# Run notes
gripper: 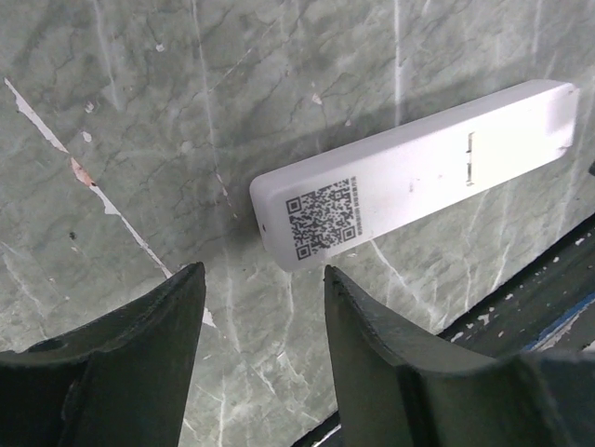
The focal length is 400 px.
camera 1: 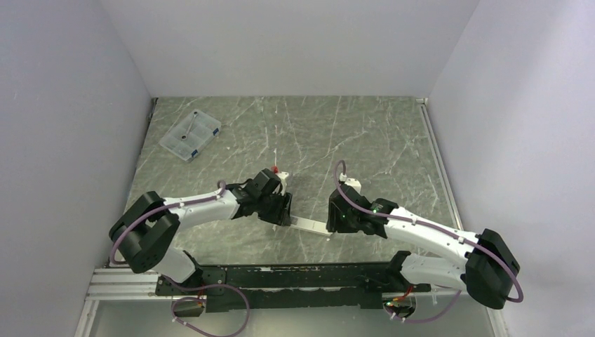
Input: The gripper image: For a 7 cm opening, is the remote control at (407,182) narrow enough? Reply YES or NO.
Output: YES
